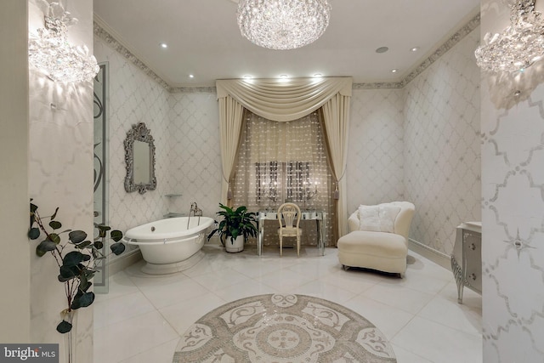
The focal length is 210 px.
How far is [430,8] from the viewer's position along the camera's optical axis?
95.4 inches

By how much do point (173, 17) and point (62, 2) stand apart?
73.5 inches

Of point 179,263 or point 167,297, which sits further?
point 179,263

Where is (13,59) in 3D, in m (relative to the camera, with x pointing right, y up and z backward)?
(-0.94, 0.44, -0.77)

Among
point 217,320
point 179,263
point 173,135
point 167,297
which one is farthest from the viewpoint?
point 173,135

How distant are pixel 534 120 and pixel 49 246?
1.88 meters

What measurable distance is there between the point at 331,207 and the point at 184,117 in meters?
3.44

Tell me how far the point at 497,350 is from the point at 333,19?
3149 millimetres

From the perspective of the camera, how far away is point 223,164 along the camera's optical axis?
413 cm

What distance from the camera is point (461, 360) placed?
1.46 meters

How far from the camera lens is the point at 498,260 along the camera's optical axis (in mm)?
906

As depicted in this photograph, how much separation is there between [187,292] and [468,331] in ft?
8.71

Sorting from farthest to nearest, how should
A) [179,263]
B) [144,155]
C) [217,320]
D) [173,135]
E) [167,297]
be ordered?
1. [173,135]
2. [144,155]
3. [179,263]
4. [167,297]
5. [217,320]

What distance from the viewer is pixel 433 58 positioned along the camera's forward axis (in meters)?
3.22

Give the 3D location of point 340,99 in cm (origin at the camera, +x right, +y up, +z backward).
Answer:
(130, 155, -405)

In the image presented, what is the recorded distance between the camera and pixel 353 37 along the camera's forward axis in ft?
9.48

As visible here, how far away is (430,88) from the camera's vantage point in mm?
3324

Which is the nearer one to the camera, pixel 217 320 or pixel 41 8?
pixel 41 8

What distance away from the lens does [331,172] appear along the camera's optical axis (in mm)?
4133

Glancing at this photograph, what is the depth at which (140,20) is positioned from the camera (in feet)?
8.46

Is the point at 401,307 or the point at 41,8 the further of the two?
the point at 401,307

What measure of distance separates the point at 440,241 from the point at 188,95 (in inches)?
199

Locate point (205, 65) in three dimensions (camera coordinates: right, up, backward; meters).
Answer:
(-1.11, 1.94, -3.54)
